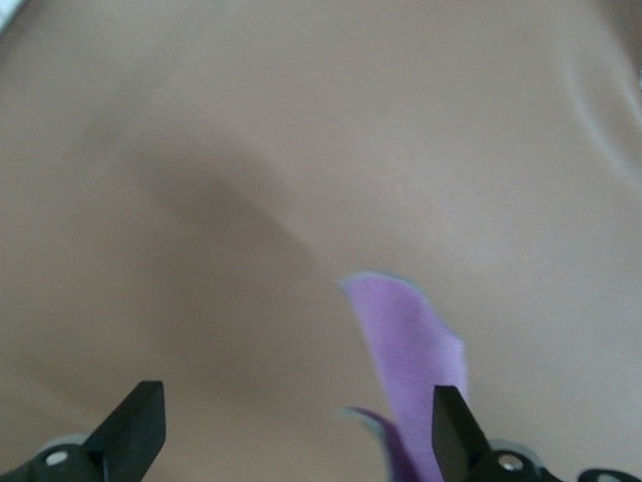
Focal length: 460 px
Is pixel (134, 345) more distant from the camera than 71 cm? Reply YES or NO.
NO
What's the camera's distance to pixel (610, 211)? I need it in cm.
57
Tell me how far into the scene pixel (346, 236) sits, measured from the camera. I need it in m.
0.54
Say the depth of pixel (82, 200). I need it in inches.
19
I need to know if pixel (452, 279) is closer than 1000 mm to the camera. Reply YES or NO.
YES
